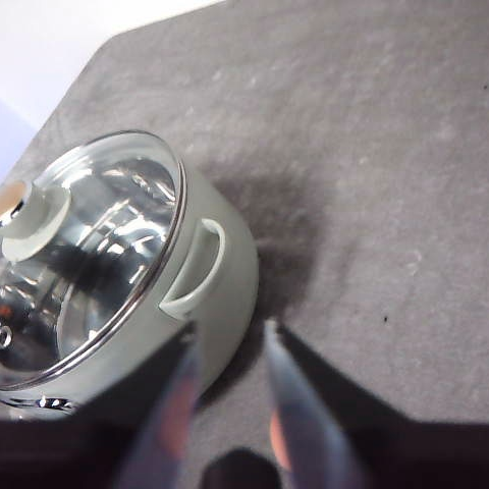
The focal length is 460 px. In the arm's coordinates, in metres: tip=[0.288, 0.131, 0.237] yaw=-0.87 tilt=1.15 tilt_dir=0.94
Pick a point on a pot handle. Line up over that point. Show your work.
Pot handle: pixel (196, 267)
Spot straight below the gripper: below the image
Gap right in the image ≈ -0.085 m
Gap up in the image ≈ 0.132 m
Image right, in the arm's axes = (cos(yaw), sin(yaw)) = (cos(-0.87), sin(-0.87)) = (0.645, -0.764)
Image up, in the arm's axes = (-sin(yaw), cos(yaw)) = (0.764, 0.645)
Move = gap right × image right + gap up × image up = -0.085 × (0.645, -0.764) + 0.132 × (0.764, 0.645) = (0.046, 0.150) m
Goal = tip + move = (0.288, 0.131) + (0.046, 0.150) = (0.334, 0.281) m
Length of the move = √(0.046² + 0.150²) = 0.157 m
Already lined up (within 0.02 m)? 0.157 ≥ 0.02, so no
